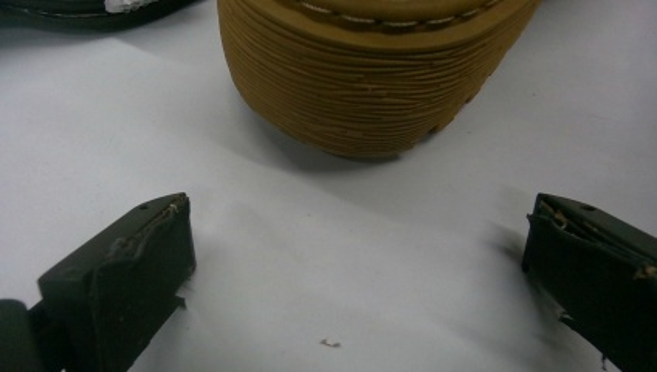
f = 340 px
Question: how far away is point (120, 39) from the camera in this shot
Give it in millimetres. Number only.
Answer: 140

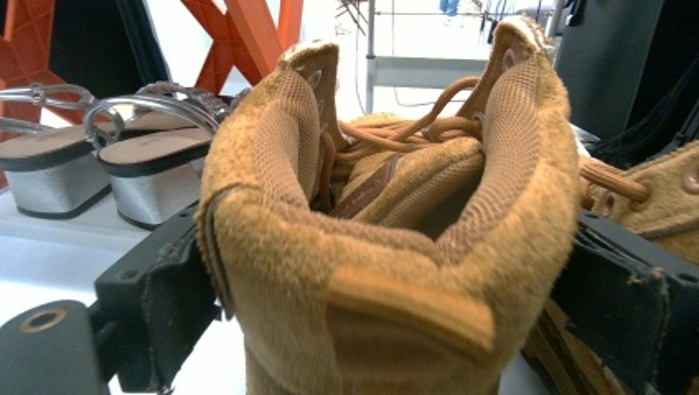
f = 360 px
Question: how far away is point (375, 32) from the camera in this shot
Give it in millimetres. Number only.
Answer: 1650

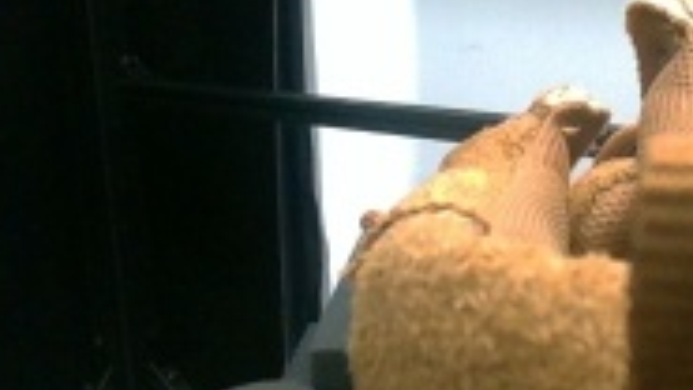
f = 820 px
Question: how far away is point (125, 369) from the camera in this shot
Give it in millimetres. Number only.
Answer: 1495

